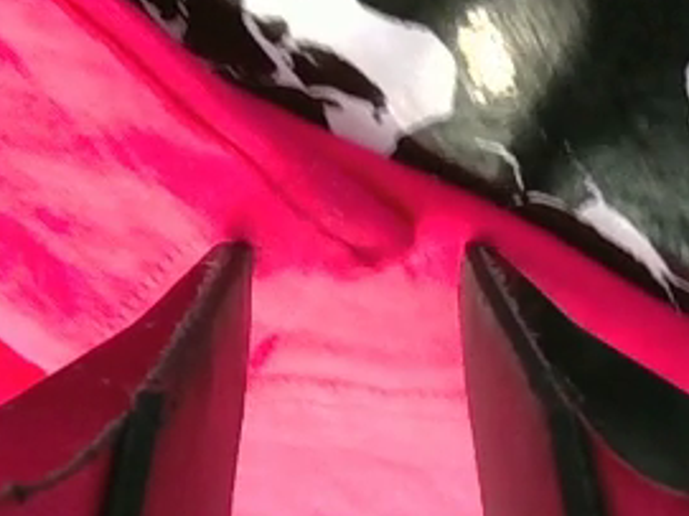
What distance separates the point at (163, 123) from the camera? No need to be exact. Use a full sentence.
The distance from the camera to the point at (163, 123) is 14cm.
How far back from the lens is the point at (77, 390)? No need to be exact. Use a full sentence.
The point at (77, 390) is at a depth of 9cm.
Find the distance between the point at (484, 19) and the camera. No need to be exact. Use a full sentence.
The distance from the camera to the point at (484, 19) comes out to 12cm.
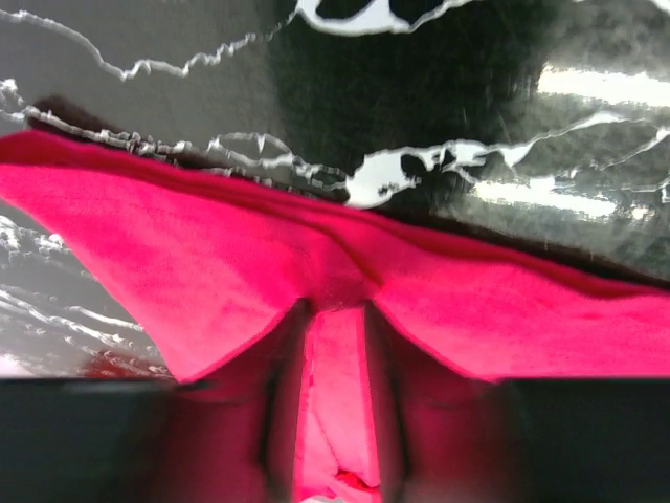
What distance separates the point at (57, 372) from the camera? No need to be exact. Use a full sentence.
The distance from the camera to the point at (57, 372) is 51cm.
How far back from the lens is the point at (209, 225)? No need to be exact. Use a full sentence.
The point at (209, 225) is at a depth of 14cm.
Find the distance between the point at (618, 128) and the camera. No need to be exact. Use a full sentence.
The distance from the camera to the point at (618, 128) comes out to 9cm.
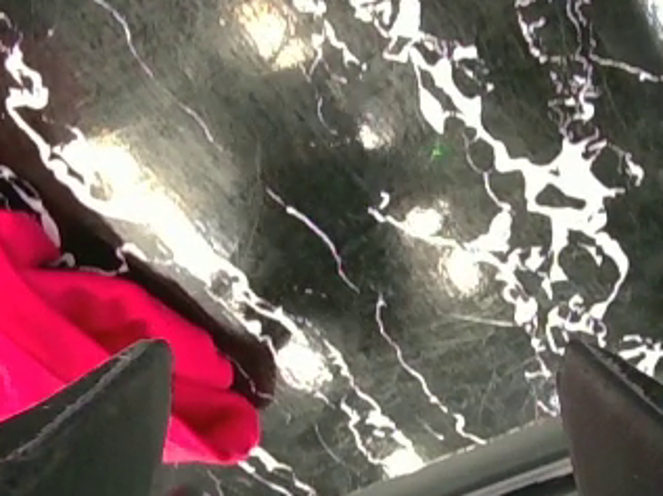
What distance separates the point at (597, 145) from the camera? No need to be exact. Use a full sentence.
The distance from the camera to the point at (597, 145) is 27cm.
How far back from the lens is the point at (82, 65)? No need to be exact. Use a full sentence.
The point at (82, 65) is at a depth of 30cm.
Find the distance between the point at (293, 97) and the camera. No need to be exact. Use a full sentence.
The distance from the camera to the point at (293, 97) comes out to 29cm.
